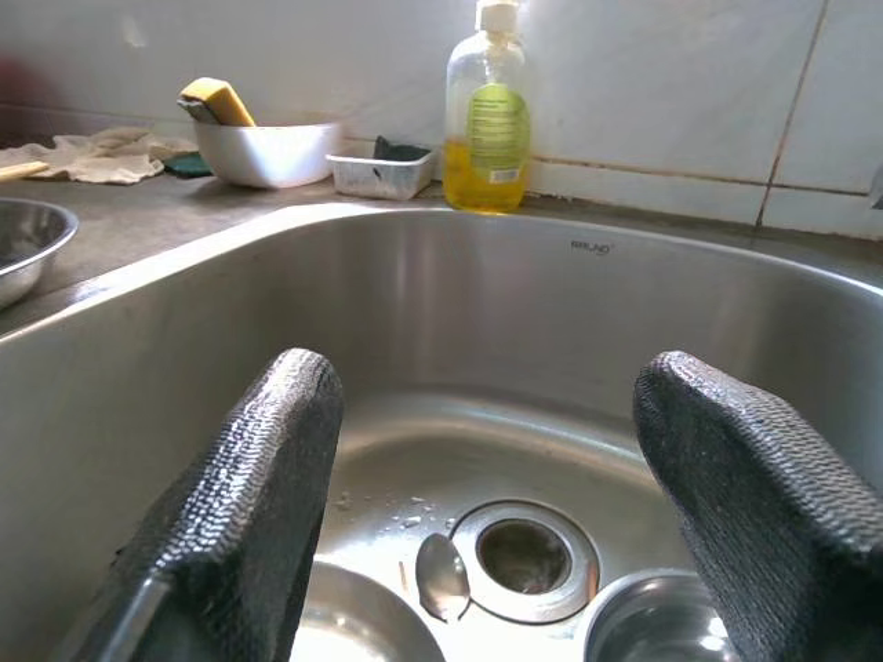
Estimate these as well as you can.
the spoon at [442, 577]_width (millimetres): 34
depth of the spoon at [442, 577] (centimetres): 38.1
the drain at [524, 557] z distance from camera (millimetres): 405
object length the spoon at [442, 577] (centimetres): 6.3
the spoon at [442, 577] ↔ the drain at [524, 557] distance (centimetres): 6.5
